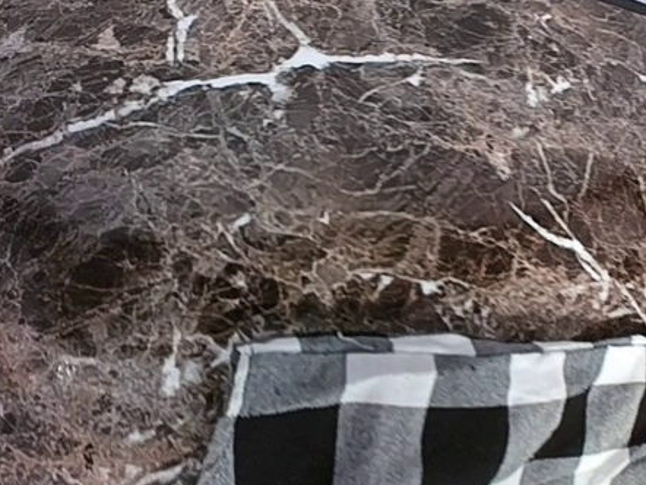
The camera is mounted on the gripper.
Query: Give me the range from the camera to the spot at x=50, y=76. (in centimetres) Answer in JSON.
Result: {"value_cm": 22}
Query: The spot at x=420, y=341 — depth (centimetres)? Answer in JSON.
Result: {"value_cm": 21}
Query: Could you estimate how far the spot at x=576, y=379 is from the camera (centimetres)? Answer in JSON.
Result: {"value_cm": 22}
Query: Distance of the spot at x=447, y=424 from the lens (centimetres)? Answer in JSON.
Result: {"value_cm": 19}
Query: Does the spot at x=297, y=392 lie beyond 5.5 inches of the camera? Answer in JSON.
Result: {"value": true}
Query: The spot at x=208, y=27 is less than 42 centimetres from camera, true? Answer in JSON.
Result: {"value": true}
